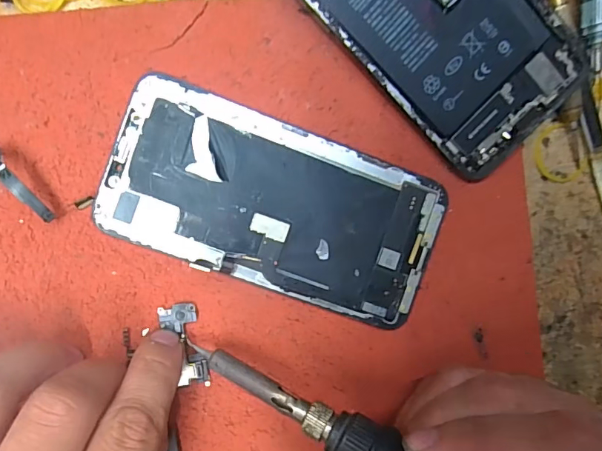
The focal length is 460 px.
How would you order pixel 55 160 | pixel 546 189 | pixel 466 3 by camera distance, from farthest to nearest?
pixel 546 189, pixel 466 3, pixel 55 160

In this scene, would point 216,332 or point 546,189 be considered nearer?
point 216,332

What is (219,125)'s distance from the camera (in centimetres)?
18.7

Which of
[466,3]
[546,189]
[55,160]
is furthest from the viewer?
[546,189]

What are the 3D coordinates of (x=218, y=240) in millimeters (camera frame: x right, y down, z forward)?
(-35, 6, 187)

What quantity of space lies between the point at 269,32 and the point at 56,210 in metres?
0.114

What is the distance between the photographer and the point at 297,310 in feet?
0.646

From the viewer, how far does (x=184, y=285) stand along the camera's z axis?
187 millimetres

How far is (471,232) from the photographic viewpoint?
0.704ft

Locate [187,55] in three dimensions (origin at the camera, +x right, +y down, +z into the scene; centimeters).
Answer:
(-4.7, -6.9, 18.7)

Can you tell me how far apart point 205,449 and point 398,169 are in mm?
147

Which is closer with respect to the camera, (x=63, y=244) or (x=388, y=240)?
(x=63, y=244)

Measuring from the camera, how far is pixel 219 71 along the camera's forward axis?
19.0 cm

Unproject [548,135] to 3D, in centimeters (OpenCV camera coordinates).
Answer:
(11.4, -4.2, 22.8)

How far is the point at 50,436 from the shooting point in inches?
4.78

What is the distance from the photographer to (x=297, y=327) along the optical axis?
19.7 cm

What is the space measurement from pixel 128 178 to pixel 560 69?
0.612 ft

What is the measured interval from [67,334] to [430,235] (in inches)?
6.28

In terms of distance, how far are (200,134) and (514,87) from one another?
134 millimetres

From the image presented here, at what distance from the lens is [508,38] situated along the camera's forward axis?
0.200 metres

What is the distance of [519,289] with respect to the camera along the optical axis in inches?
8.55

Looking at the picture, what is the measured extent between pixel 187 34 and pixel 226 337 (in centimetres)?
12.6
